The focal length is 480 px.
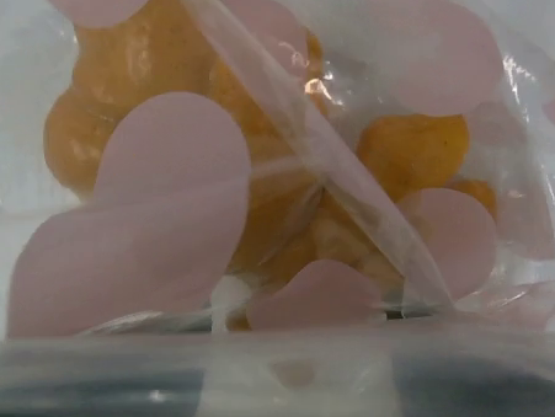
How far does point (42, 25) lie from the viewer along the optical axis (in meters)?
0.152

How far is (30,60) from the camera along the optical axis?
152 mm

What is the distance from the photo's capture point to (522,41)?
0.483ft

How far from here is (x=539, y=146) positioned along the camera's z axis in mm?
144

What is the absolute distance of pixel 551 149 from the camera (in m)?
0.145

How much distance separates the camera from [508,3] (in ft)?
0.483

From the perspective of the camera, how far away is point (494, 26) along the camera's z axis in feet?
0.484

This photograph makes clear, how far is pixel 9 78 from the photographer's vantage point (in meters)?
0.153
